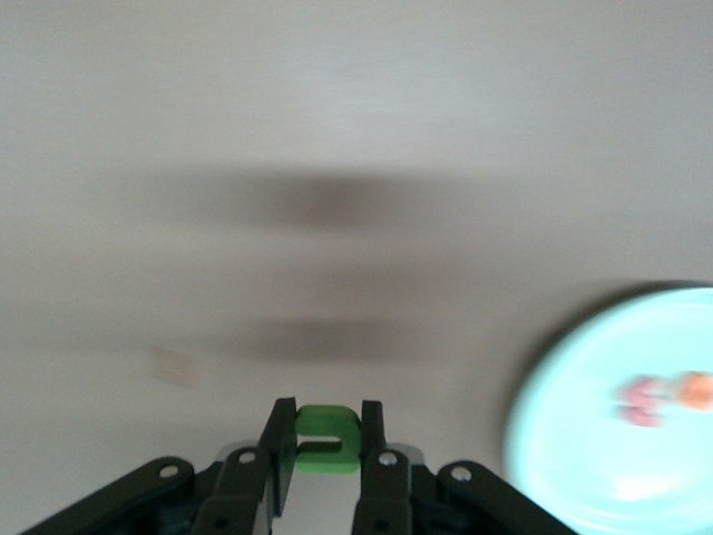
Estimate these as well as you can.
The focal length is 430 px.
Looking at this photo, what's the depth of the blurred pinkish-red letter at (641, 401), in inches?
Roughly 10.7 inches from the viewpoint.
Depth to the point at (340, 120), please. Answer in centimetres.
23.5 centimetres or so.
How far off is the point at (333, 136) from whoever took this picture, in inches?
That's 9.3 inches.
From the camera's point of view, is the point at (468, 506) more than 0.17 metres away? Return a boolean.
False
